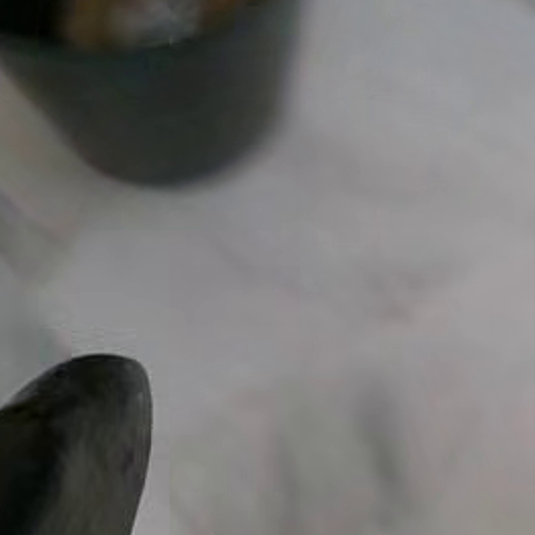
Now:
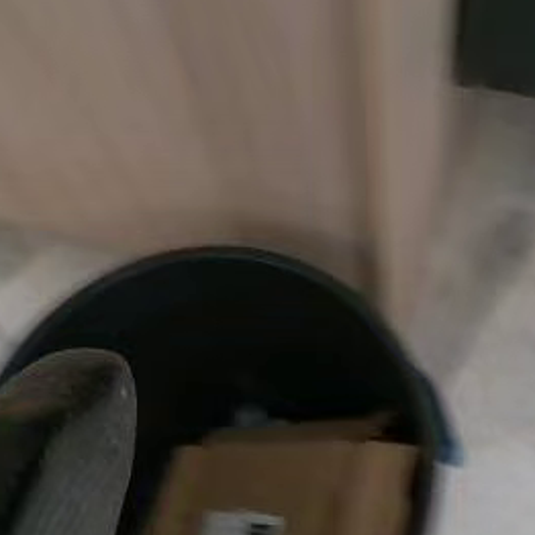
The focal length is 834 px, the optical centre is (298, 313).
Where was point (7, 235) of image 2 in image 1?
out of view
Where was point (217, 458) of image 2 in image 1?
out of view
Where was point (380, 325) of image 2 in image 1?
out of view
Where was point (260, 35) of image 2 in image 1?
out of view
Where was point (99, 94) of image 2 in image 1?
out of view
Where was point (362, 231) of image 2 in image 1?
out of view
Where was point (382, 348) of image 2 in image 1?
out of view
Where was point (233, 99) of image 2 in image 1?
out of view
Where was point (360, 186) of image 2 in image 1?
out of view
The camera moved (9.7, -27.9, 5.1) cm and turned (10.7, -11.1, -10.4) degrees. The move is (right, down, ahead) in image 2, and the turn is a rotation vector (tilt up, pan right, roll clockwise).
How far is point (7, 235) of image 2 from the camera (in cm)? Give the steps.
Match in image 1: out of view, so can't triangulate
Depth by eye: about 91.4 cm
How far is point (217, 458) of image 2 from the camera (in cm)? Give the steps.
Match in image 1: out of view, so can't triangulate
Depth by eye: about 70.5 cm
